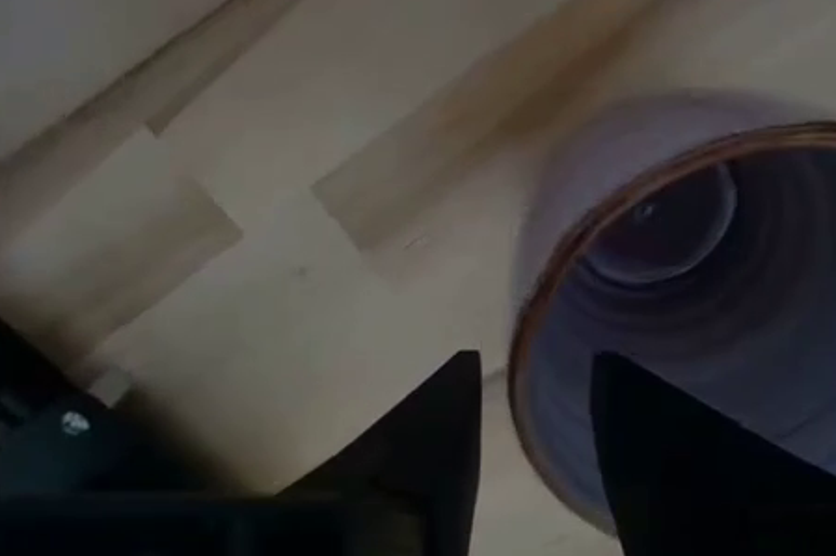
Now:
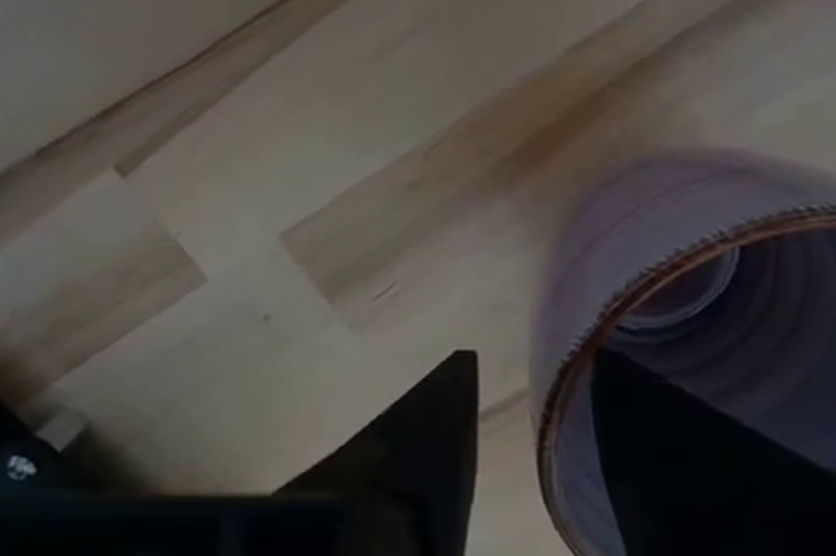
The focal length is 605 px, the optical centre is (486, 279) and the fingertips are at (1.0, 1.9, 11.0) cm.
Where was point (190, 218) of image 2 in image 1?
[224, 173]
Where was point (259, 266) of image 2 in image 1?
[293, 219]
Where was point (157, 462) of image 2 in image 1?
[204, 419]
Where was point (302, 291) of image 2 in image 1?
[336, 243]
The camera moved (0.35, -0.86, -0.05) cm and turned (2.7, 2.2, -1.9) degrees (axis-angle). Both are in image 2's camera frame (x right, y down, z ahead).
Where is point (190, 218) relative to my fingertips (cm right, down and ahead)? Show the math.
Same point in image 1: (224, 173)
Lens distortion: small
Corrected for the turn = (224, 173) rotated by (-2.7, -2.2, 1.9) degrees = (201, 192)
Shift in y = 192 − 218 = -26 px
Pixels from centre = 192 − 279 = -87 px
Depth = (focal length × move down − pixels from centre × move ahead) ÷ shift = (605 × (-0.86) − (-87) × (-0.05)) ÷ (-26) = (-520.3 − 4.35) ÷ (-26) = -524.65 ÷ (-26) = 20.2 cm
Right of the camera = (x − centre x) × depth ÷ focal length = (190 − 486) × 20.2 ÷ 605 = -9.9 cm
Down from the camera = (y − centre y) × depth ÷ focal length = (218 − 279) × 20.2 ÷ 605 = -2.0 cm
Offset = (right, down, depth) − fingertips = (-9.9, -2.0, 20.2) − (1.0, 1.9, 11.0) = (-10.9, -3.9, 9.2) cm
Between the fingers? no
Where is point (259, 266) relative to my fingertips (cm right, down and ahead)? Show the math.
Same point in image 1: (293, 219)
Lens distortion: small
Corrected for the turn = (293, 219) rotated by (-2.7, -2.2, 1.9) degrees = (270, 240)
Shift in y = 240 − 266 = -26 px
Pixels from centre = 240 − 279 = -39 px
Depth = (focal length × move down − pixels from centre × move ahead) ÷ shift = (605 × (-0.86) − (-39) × (-0.05)) ÷ (-26) = (-520.3 − 1.95) ÷ (-26) = -522.25 ÷ (-26) = 20.1 cm
Right of the camera = (x − centre x) × depth ÷ focal length = (259 − 486) × 20.1 ÷ 605 = -7.5 cm
Down from the camera = (y − centre y) × depth ÷ focal length = (266 − 279) × 20.1 ÷ 605 = -0.4 cm
Offset = (right, down, depth) − fingertips = (-7.5, -0.4, 20.1) − (1.0, 1.9, 11.0) = (-8.5, -2.3, 9.1) cm
Between the fingers? no
